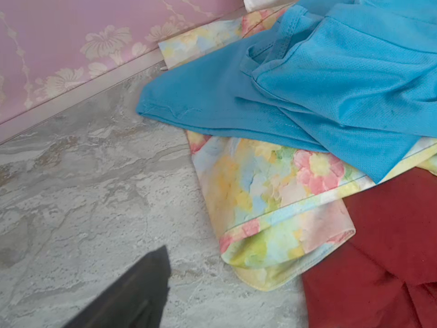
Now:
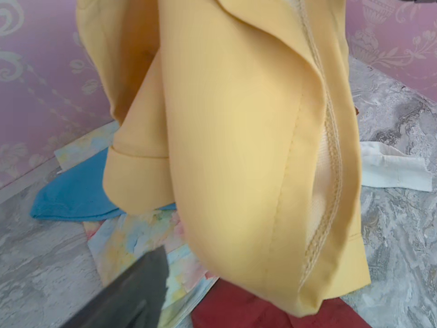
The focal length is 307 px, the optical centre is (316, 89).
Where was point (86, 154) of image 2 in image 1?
[191, 54]
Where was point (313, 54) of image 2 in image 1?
moved
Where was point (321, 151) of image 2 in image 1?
moved
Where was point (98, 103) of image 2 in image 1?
out of view
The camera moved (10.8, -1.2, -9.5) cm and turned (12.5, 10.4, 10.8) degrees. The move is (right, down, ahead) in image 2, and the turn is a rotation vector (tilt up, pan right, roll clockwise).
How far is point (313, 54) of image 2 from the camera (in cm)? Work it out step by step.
Same point in image 1: it moved, so can't triangulate
Estimated depth ≈ 13.3 cm
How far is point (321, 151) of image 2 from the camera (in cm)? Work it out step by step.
Same point in image 1: it moved, so can't triangulate
Estimated depth ≈ 14.0 cm
